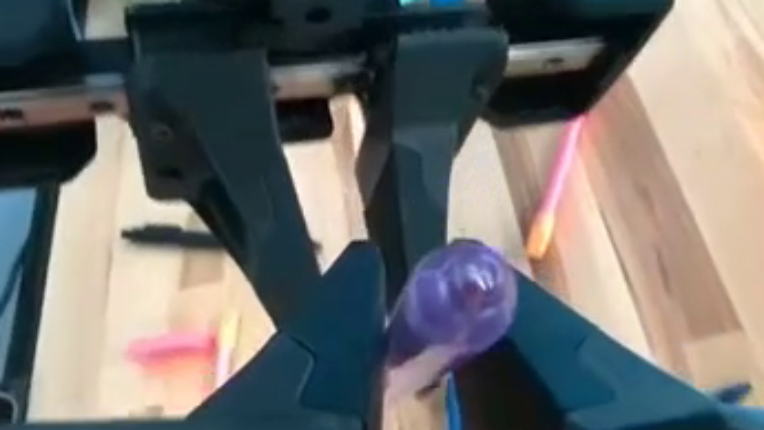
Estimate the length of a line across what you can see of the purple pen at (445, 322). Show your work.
True size ≈ 1.2 cm
Edges: (412, 273), (469, 357)
Size in pixels = √((469 - 412)² + (357 - 273)²) = 102 px
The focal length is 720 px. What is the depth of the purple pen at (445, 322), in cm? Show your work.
Depth = focal length × true size / size in pixels = 720 × 1.2 / 102 = 8.5 cm
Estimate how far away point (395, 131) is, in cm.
16.1
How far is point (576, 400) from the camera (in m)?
0.063
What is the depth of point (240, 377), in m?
0.065
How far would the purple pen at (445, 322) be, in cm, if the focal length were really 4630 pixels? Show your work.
Depth = focal length × true size / size in pixels = 4630 × 1.2 / 102 = 54.5 cm
